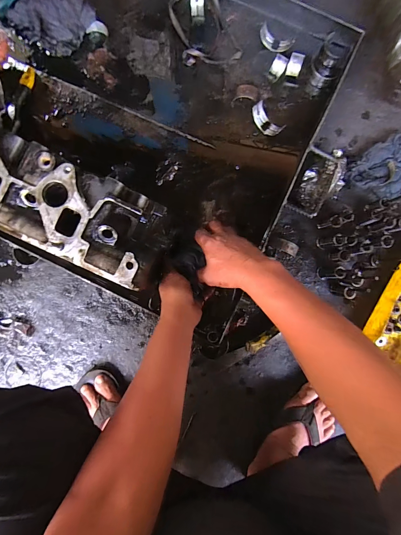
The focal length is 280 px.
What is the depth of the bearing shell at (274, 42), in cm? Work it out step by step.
Endpoints: (259, 30), (290, 48)
True span ≈ 7.5 cm
Apparent span = √((290 - 259)² + (48 - 30)²) = 36 px
Distance = focal length × true span / apparent span = 280 × 7.5 / 36 = 58.3 cm
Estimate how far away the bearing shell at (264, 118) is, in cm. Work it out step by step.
Endpoints: (252, 106), (278, 134)
True span ≈ 7.9 cm
Apparent span = √((278 - 252)² + (134 - 106)²) = 38 px
Distance = focal length × true span / apparent span = 280 × 7.9 / 38 = 58.2 cm
